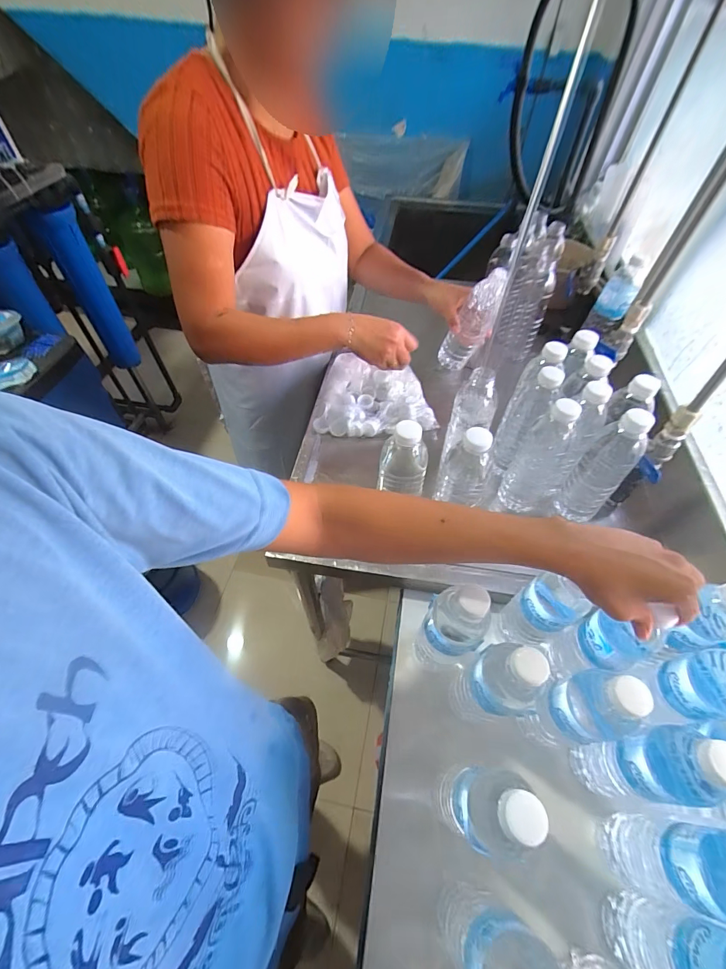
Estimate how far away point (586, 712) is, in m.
0.371
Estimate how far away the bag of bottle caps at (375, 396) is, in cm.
74.0
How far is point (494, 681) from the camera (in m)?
0.387
